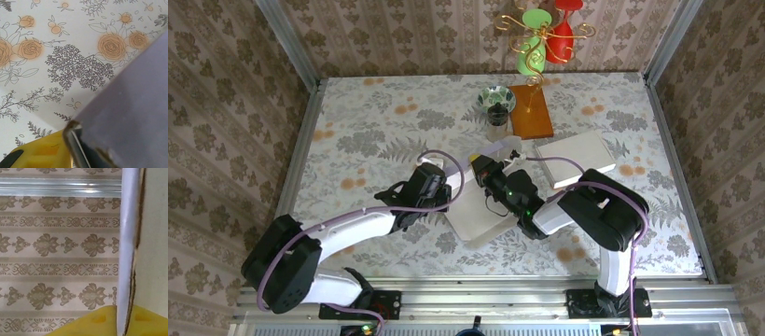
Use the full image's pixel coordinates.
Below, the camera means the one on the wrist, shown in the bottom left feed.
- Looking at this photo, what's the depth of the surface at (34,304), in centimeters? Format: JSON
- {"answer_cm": 69.5}
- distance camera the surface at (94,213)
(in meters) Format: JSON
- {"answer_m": 0.767}
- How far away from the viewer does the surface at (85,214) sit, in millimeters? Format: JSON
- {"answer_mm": 767}
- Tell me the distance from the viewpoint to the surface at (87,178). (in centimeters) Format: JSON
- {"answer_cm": 76.0}
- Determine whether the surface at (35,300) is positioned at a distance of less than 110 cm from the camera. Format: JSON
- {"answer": true}
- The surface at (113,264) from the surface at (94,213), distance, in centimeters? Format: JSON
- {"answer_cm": 16.7}
